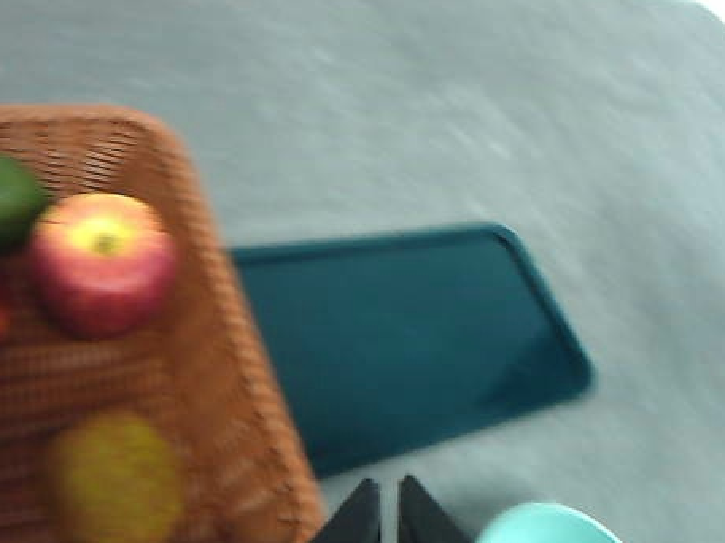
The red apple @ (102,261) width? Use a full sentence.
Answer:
Width-wise, the red apple @ (102,261) comes in at 6.9 cm.
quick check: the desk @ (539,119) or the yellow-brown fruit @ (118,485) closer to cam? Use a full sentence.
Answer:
Checking the desk @ (539,119) against the yellow-brown fruit @ (118,485), the one with less depth is the yellow-brown fruit.
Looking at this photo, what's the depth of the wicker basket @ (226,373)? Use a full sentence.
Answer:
The depth of the wicker basket @ (226,373) is 37.3 cm.
